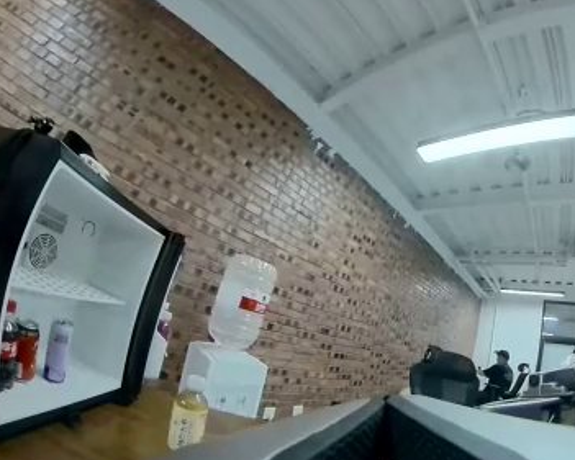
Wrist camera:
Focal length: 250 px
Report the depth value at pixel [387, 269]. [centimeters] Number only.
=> 246
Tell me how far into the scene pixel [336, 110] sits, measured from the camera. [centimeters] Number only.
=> 215
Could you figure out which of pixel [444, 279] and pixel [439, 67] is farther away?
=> pixel [444, 279]
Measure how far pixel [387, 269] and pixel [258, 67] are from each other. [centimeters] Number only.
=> 219
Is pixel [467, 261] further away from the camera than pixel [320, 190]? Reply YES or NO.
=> YES
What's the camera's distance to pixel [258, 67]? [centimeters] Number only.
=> 179
